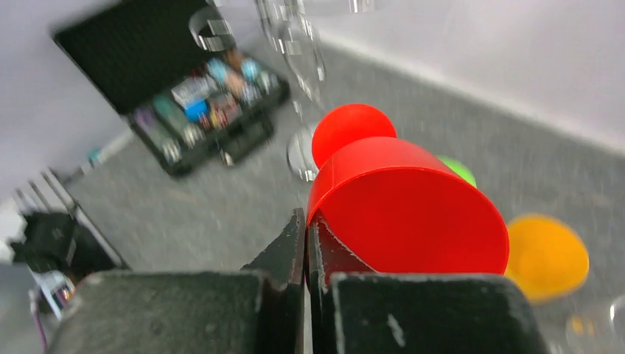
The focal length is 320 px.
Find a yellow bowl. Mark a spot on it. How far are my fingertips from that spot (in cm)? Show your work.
Where the fingertips would meet: pixel (307, 214), depth ~ 15.0 cm
Yellow bowl: pixel (547, 268), depth ~ 35.8 cm
Ahead = object depth - fingertip depth = 35.8 - 15.0 = 20.8 cm
Right of the fingertips ~ 27.1 cm
Down from the fingertips ~ 8.6 cm
Straight-line distance = sqrt(ahead**2 + right**2 + down**2) = sqrt(20.8**2 + 27.1**2 + 8.6**2) = 35.2 cm
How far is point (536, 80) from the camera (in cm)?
60.0
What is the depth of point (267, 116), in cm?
71.6
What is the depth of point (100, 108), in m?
0.770
